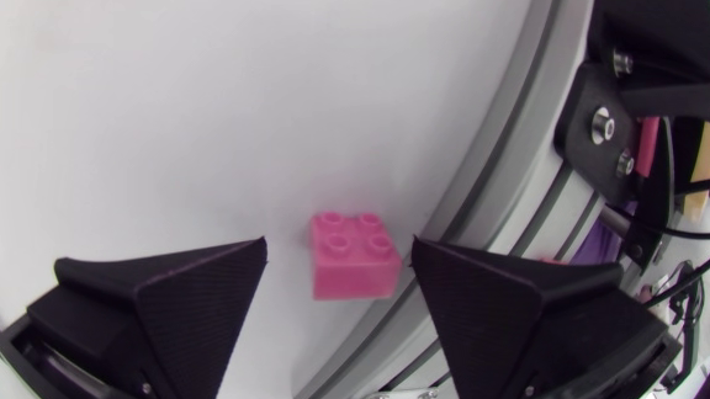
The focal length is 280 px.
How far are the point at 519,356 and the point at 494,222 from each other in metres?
0.053

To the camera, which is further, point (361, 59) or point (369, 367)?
point (369, 367)

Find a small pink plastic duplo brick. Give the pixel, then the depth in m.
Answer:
(353, 255), 0.099 m

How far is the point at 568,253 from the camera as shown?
11.4 centimetres

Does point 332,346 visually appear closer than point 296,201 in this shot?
No

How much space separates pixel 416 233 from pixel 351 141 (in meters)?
0.058

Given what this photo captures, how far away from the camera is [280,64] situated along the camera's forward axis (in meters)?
0.087

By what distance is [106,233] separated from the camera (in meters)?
0.103

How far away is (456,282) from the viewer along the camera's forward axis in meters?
0.079

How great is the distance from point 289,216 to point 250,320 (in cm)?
7.8

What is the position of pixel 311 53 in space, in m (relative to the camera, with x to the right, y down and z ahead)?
(-0.015, -0.051, 0.088)

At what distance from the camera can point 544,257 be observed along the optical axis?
4.25 inches

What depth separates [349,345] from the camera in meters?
0.161

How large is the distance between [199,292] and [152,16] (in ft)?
0.322

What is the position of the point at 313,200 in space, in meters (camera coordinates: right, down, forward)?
(-0.017, 0.000, 0.115)

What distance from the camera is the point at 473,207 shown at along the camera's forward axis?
0.106 meters

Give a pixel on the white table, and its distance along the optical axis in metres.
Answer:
(202, 95), 0.086 metres

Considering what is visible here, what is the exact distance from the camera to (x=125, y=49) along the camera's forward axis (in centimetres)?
6.9
